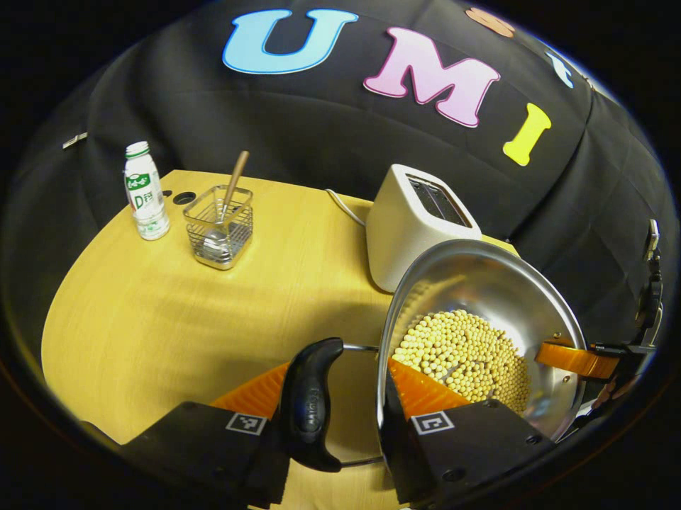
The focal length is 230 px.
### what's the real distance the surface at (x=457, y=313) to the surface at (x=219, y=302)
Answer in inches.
11.8 in

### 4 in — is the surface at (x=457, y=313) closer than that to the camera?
no

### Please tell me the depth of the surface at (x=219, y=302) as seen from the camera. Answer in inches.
11.0 in

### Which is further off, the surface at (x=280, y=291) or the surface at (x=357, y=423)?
the surface at (x=280, y=291)

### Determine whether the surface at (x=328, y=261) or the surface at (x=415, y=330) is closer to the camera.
the surface at (x=415, y=330)

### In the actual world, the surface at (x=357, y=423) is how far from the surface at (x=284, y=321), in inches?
7.0 in

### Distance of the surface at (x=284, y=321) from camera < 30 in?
yes

